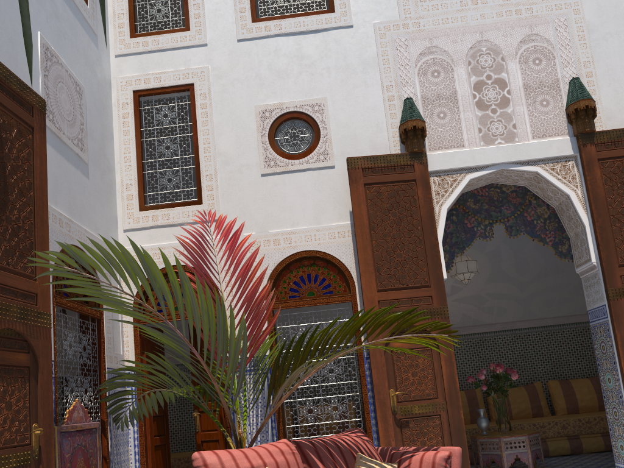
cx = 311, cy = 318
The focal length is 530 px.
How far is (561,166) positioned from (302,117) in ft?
6.27

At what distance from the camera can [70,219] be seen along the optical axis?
3.18m

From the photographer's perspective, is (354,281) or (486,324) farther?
(486,324)

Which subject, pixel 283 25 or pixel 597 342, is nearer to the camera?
pixel 597 342

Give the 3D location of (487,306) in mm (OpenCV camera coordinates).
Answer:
(1980, -130, 6013)

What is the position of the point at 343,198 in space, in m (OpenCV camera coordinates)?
(0.23, -0.87, 3.88)

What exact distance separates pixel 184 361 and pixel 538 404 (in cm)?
422

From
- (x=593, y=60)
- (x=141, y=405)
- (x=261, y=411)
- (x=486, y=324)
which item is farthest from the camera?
(x=486, y=324)

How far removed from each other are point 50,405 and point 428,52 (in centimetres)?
354

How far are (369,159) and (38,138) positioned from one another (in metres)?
2.12

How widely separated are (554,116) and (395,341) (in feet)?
7.73

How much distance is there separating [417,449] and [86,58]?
3.38 metres

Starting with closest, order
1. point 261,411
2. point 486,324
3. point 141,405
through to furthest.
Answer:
point 141,405 < point 261,411 < point 486,324

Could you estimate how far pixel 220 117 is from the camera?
403 cm

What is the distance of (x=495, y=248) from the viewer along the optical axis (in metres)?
6.11

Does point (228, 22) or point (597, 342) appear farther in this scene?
point (228, 22)

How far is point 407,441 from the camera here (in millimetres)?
3523

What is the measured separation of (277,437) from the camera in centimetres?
366

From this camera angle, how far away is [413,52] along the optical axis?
402 centimetres

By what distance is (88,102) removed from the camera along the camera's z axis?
11.9 ft

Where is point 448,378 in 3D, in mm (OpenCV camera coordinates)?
(918, 401, 3582)

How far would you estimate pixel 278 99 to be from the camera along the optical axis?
158 inches

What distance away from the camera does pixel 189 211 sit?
392cm
